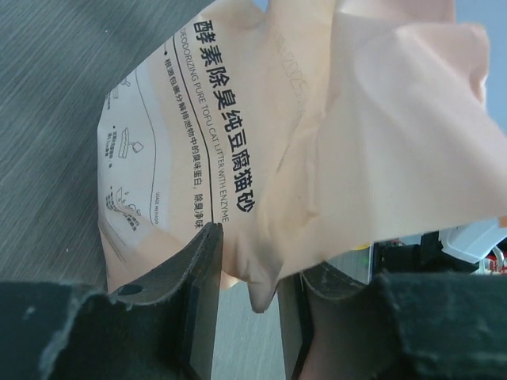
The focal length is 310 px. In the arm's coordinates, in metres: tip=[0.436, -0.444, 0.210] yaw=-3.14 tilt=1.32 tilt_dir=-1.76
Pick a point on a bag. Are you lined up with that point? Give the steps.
Bag: pixel (321, 177)
Going straight down, the gripper lands at: (247, 229)
Offset right in the image: about -0.015 m (as if seen from straight overhead; perspective puts the point's pixel right of the landing spot)
Offset up in the image: about 0.002 m
Image right, in the arm's axes = (cos(yaw), sin(yaw)) = (cos(-3.14), sin(-3.14)) = (-1.000, -0.002)
Image up, in the arm's axes = (-sin(yaw), cos(yaw)) = (0.002, -1.000)
Move = offset right * image right + offset up * image up = -0.015 * (-1.000, -0.002) + 0.002 * (0.002, -1.000) = (0.015, -0.002) m
Target = tip + move = (0.436, -0.444) + (0.015, -0.002) = (0.451, -0.446) m
Length of the move = sqrt(0.015^2 + (-0.002)^2) = 0.015 m
Lined up (within 0.02 m)? 0.015 < 0.02, so yes
